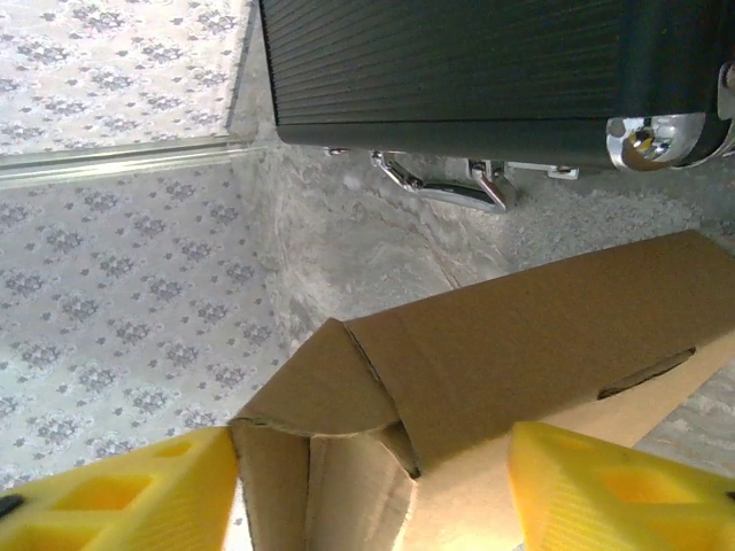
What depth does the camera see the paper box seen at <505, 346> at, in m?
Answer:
~0.109 m
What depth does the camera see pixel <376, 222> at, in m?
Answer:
~0.375 m
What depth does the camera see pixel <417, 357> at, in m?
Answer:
~0.102 m
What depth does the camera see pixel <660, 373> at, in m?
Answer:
~0.118 m
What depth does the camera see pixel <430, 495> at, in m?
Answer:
~0.092 m
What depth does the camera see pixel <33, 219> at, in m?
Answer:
~0.717 m
